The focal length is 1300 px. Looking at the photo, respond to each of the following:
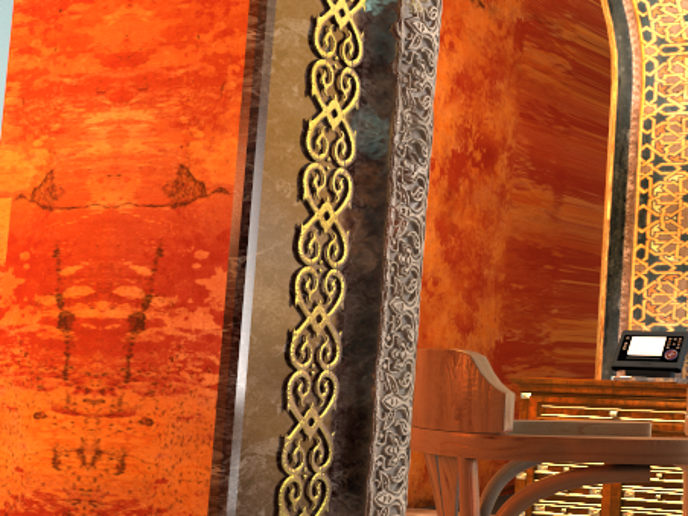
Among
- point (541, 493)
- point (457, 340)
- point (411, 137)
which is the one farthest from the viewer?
point (457, 340)

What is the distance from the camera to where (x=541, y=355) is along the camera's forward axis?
11713 millimetres

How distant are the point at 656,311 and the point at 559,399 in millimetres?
835

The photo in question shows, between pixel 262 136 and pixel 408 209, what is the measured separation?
2.12ft

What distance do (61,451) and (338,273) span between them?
3.36ft

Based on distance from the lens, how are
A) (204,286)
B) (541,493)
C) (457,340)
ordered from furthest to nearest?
(457,340)
(204,286)
(541,493)

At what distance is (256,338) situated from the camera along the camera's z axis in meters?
4.32

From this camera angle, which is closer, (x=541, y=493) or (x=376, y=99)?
(x=541, y=493)

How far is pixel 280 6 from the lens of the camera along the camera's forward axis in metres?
4.39

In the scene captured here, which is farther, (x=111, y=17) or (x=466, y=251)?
(x=466, y=251)

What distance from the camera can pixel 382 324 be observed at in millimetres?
4633

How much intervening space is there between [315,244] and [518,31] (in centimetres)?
726

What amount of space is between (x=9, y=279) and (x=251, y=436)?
111 centimetres

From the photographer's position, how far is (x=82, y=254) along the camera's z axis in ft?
15.4

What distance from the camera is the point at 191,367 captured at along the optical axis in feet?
14.3

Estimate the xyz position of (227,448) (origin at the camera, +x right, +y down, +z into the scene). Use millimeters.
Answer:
(-319, 581, 4254)

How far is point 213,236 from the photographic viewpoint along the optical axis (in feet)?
14.3

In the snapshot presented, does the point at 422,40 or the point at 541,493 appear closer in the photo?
the point at 541,493

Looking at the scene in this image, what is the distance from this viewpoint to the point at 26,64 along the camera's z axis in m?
4.97

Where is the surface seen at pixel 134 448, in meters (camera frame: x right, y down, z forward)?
(-0.61, 0.60, 4.47)

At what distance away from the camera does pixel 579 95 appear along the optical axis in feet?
40.0

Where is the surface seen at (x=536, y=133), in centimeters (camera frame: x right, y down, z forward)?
(165, -111, 1161)

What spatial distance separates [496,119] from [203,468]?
727 centimetres
